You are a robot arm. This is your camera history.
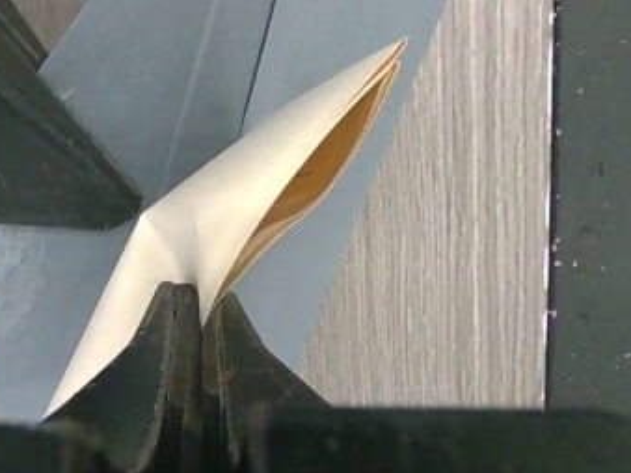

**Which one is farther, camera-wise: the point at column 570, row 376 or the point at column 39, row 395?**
The point at column 570, row 376 lies farther out.

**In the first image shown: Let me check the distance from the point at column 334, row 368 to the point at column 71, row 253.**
Just about 167 mm.

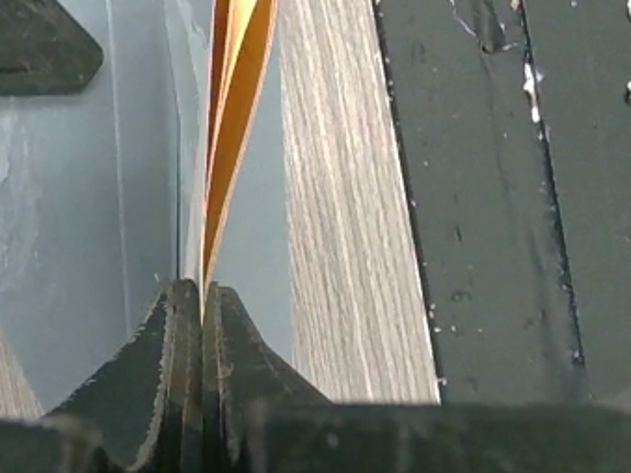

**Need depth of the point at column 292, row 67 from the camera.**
313 mm from the camera.

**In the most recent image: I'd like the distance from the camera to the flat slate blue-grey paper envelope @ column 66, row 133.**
Looks like 173 mm.

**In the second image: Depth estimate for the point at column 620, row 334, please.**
327 mm, roughly.

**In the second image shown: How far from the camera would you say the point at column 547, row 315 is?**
Somewhere near 326 mm.

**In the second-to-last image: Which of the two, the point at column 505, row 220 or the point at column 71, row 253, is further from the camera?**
The point at column 505, row 220 is deeper.

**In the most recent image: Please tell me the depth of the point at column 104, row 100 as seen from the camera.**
It's 178 mm away.

